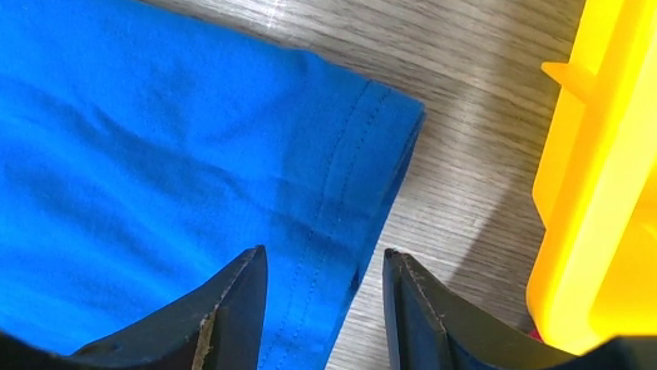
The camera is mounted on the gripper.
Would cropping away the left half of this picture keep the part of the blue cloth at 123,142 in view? no
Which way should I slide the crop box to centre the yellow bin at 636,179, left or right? right
